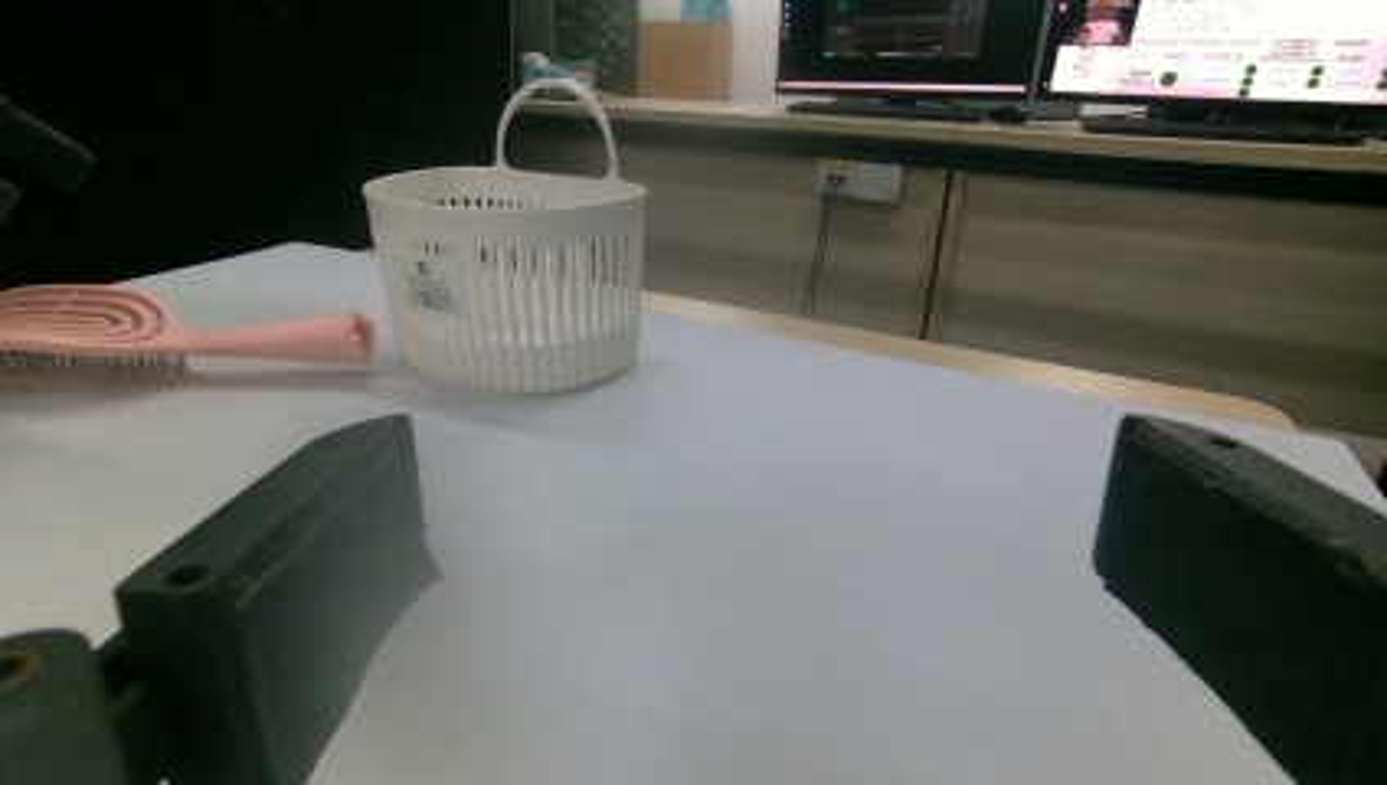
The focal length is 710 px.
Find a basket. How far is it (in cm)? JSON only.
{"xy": [505, 279], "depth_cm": 34.8}
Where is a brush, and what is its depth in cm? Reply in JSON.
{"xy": [181, 335], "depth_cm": 37.8}
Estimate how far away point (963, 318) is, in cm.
152.1
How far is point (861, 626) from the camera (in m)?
0.23
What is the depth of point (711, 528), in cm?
27.8
